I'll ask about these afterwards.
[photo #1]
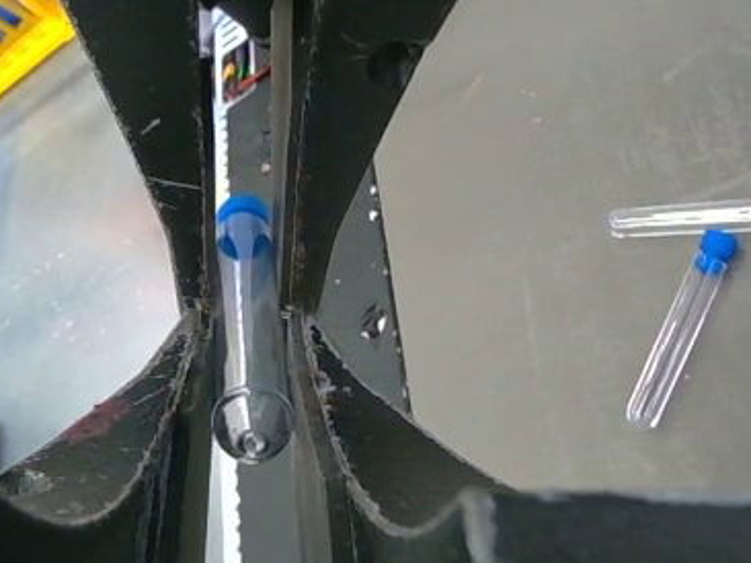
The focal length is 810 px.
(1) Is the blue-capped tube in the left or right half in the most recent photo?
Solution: right
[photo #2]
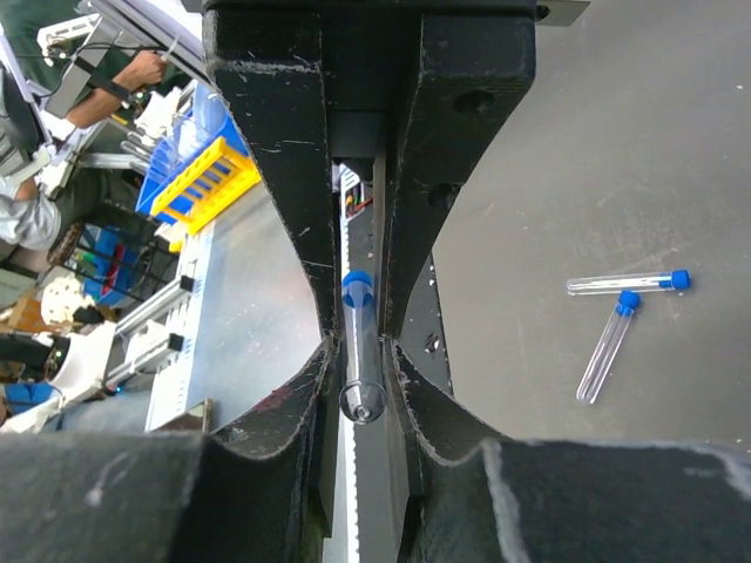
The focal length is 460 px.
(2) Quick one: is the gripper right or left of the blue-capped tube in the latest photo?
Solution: left
